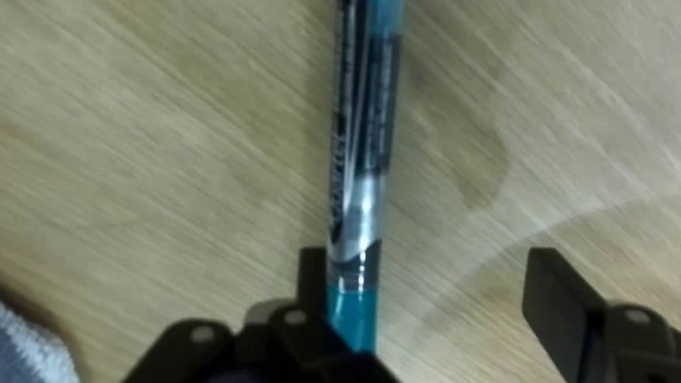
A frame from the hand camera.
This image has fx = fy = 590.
| the marker at [360, 127] z distance from camera | 14.0 cm |
| depth order the spot at [377, 21] vs the spot at [521, 156] - farther | The spot at [521, 156] |
| range to the spot at [146, 150] | 16.2 cm |
| the spot at [199, 60] depth estimate | 14.9 cm |
| point-to-point distance the spot at [129, 199]–the marker at [360, 127] | 7.5 cm |
| the spot at [129, 199] depth estimate | 17.0 cm |
